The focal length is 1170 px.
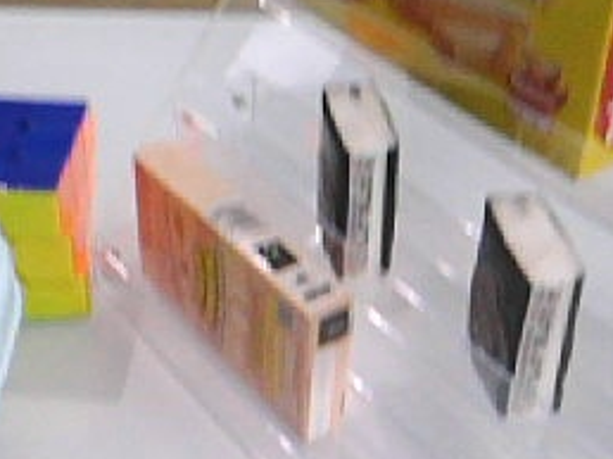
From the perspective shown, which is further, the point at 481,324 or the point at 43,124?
the point at 43,124

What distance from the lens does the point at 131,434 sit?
54.9cm

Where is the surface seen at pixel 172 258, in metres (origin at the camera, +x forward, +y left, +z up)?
(0.590, 0.068, -0.014)

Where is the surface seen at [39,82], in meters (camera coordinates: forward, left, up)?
(0.810, 0.185, 0.102)

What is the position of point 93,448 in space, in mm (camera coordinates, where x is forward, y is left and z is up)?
(540, 100, -103)

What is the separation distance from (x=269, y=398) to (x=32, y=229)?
0.463 feet

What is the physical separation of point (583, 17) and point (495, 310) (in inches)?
4.33

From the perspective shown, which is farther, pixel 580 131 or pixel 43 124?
pixel 43 124

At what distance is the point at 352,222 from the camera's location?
0.507m

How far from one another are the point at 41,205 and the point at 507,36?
22.7cm

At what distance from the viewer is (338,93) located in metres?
0.516

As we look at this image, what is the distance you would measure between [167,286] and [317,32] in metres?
0.148

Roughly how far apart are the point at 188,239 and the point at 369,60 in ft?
0.392

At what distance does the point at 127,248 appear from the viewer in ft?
2.128

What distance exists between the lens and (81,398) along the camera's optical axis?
1.856 ft

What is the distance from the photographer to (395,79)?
54.3 centimetres

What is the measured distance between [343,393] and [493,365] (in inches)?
3.88

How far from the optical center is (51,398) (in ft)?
1.852

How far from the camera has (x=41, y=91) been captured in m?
0.798

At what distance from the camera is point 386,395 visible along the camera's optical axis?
0.577 m
